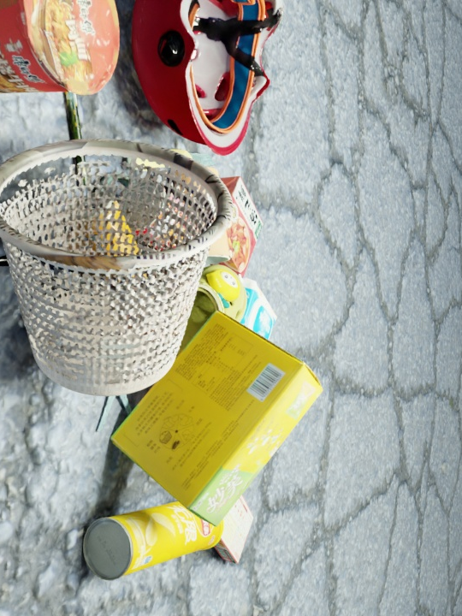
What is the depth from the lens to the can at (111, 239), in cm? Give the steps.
Edges: (107, 200), (107, 270)
Actual size parallel to the image plane ≈ 8.1 cm
Size in pixels = 270 - 200 = 70 px
Focal length ≈ 790 px
Distance from the camera = focal length × actual size / size in pixels = 790 × 8.1 / 70 = 91.4 cm
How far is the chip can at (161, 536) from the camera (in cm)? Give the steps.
Edges: (88, 567), (221, 524)
Actual size parallel to the image plane ≈ 17.3 cm
Size in pixels = √((221 - 88)² + (567 - 524)²) = 140 px
Distance from the camera = focal length × actual size / size in pixels = 790 × 17.3 / 140 = 97.6 cm
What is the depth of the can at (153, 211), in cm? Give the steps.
Edges: (124, 217), (198, 218)
Actual size parallel to the image plane ≈ 8.9 cm
Size in pixels = √((198 - 124)² + (218 - 217)²) = 74 px
Distance from the camera = focal length × actual size / size in pixels = 790 × 8.9 / 74 = 95.0 cm
